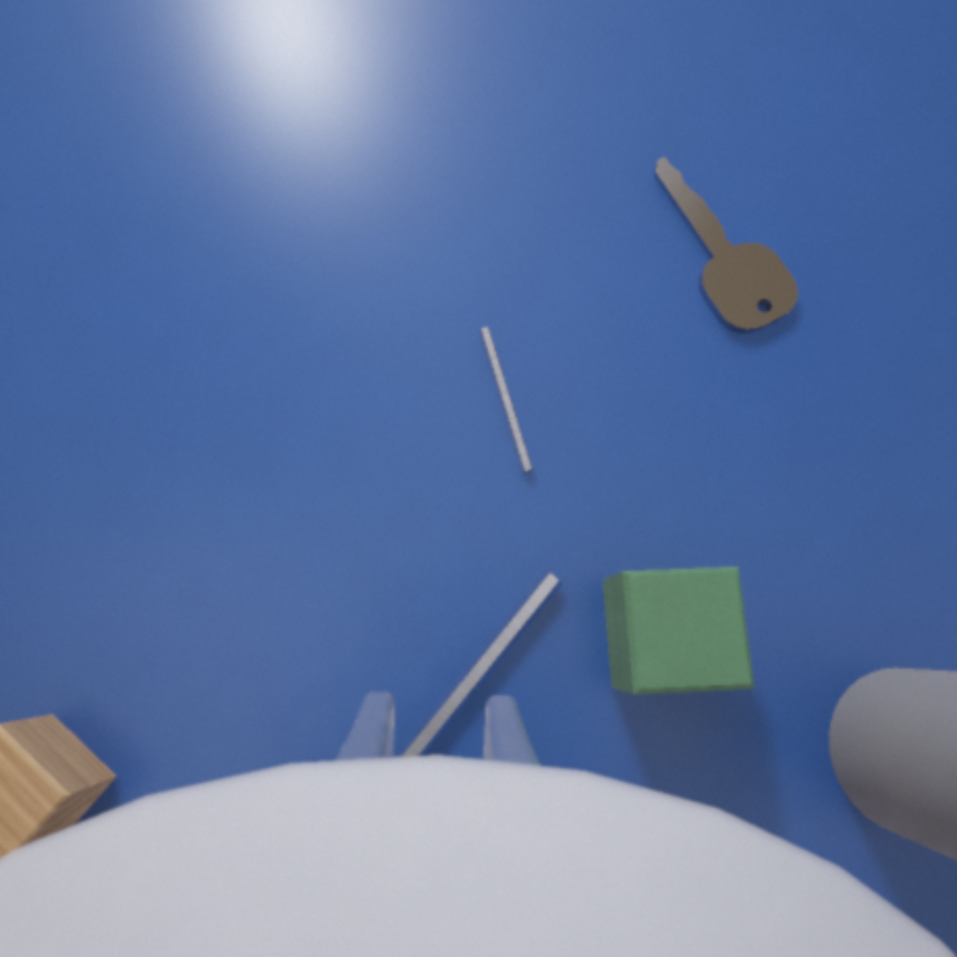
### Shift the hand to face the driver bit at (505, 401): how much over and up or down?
Right: 1.6 centimetres, up: 4.7 centimetres

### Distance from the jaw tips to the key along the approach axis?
9.7 centimetres

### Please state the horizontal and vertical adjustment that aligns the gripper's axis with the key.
Right: 7.8 centimetres, up: 8.3 centimetres

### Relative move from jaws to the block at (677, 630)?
Right: 4.9 centimetres, up: 0.2 centimetres, forward: 4.1 centimetres

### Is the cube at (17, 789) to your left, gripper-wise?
Yes

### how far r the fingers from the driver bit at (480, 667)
5.9 centimetres

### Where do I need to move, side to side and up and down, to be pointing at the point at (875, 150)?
Right: 12.5 centimetres, up: 11.8 centimetres

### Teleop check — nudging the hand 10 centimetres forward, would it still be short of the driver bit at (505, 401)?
No

